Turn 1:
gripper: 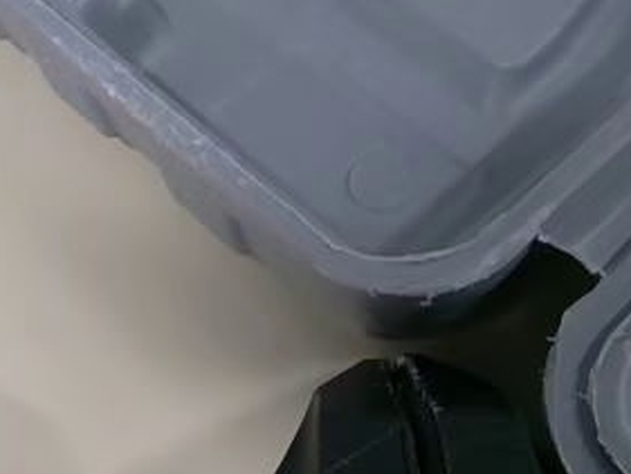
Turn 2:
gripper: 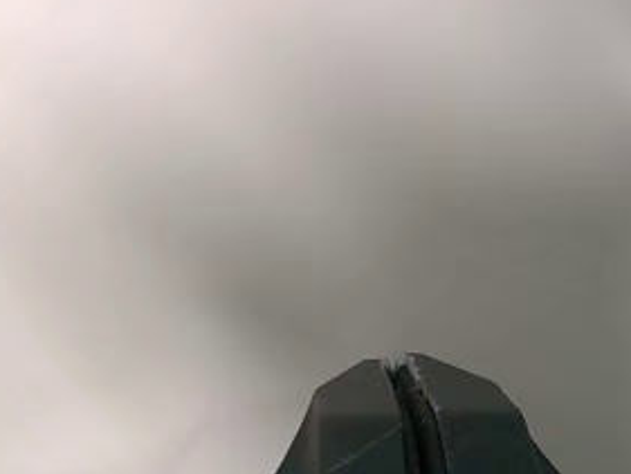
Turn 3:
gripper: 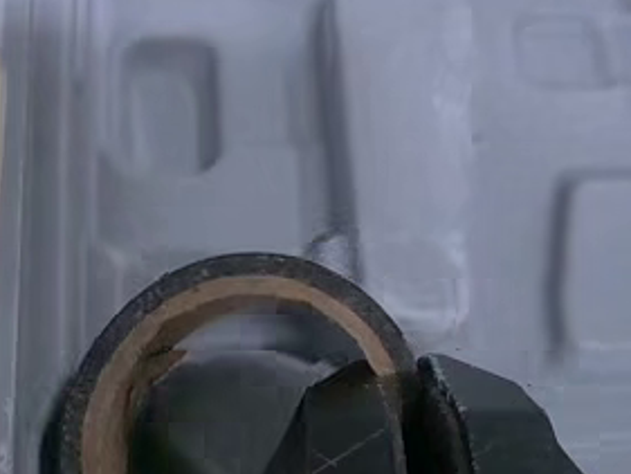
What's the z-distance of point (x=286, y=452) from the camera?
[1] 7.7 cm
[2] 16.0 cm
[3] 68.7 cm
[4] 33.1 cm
[1]
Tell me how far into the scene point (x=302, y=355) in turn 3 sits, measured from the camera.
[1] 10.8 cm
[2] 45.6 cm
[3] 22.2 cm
[1]
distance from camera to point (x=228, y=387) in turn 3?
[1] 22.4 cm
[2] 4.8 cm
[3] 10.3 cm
[3]
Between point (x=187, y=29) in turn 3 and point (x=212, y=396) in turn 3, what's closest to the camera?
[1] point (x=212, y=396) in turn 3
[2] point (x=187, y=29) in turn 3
[1]
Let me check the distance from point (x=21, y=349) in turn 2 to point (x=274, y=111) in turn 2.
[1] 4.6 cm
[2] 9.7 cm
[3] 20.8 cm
[1]
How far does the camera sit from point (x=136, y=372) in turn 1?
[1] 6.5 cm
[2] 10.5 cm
[2]
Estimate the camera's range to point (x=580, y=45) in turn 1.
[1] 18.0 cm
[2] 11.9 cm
[2]
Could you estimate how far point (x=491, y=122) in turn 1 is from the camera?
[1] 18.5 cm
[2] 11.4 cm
[2]
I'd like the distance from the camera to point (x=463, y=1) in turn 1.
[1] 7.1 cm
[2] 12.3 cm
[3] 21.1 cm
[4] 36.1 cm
[2]
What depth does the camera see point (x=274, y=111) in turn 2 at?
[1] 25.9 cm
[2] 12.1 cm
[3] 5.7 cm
[2]
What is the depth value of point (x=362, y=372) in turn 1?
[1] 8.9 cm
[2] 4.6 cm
[1]
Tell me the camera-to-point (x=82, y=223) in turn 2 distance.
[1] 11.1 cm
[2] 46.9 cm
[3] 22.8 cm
[1]
